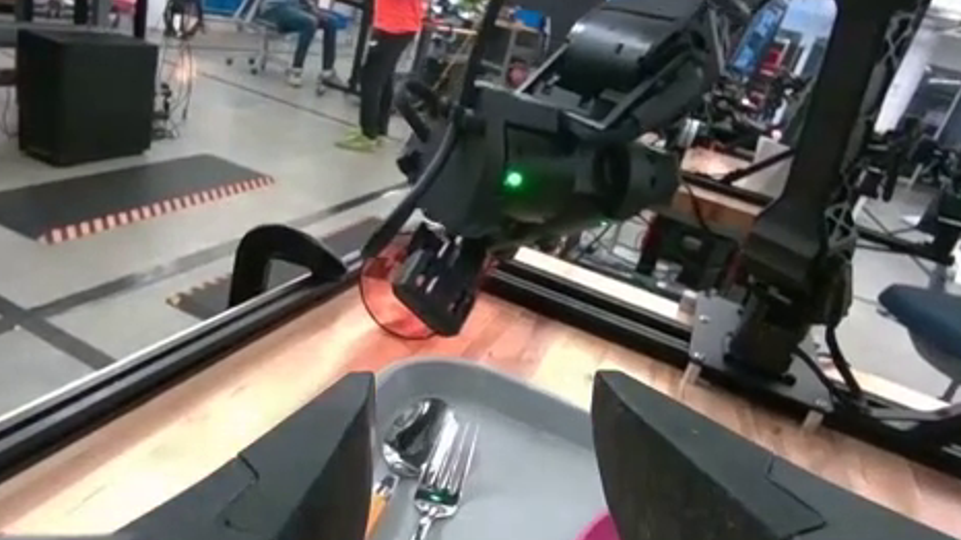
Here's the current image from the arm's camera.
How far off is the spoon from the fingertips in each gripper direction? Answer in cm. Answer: I'd say 2.1 cm to the left, 16.9 cm down and 26.6 cm forward.
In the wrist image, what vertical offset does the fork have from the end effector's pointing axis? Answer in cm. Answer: Roughly 18.3 cm down.
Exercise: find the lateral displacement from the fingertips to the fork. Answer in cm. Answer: Maybe 0.7 cm to the left.
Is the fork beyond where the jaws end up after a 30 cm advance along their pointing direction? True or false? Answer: false
